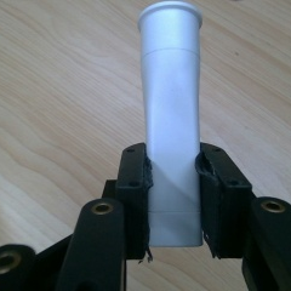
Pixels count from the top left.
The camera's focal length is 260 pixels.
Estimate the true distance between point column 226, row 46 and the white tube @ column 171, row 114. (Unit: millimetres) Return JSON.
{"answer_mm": 208}
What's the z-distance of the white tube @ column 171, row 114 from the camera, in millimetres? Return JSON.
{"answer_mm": 86}
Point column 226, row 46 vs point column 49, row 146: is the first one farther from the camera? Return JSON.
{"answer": true}
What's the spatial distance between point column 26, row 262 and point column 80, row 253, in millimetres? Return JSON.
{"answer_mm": 12}
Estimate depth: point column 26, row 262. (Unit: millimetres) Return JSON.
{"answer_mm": 55}
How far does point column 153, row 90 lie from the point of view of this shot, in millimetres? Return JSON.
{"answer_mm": 86}
